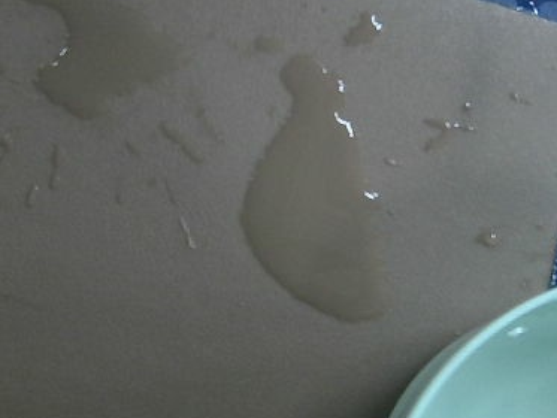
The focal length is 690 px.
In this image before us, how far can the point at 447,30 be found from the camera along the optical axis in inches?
7.24

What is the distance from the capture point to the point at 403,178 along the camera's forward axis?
180mm

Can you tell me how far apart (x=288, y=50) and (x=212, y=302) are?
0.067 meters

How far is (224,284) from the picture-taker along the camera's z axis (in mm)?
175

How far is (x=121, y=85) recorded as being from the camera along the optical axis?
6.95 inches

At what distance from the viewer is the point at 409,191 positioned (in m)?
0.180

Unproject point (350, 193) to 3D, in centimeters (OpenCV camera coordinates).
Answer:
(1.9, -0.4, 17.9)

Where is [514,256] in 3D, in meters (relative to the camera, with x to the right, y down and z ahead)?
(0.063, 0.012, 0.181)

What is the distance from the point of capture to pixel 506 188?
0.182m

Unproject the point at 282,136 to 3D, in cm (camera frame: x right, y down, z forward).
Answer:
(0.1, -1.9, 17.9)

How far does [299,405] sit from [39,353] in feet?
0.211

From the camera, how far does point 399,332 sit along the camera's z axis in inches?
6.97

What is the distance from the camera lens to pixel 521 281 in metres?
0.181

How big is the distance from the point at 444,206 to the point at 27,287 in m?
0.106

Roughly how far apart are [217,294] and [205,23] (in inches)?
2.72

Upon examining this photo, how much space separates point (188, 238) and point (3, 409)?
59 millimetres

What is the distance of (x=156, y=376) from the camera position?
6.77 inches

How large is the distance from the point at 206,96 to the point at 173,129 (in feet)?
0.039
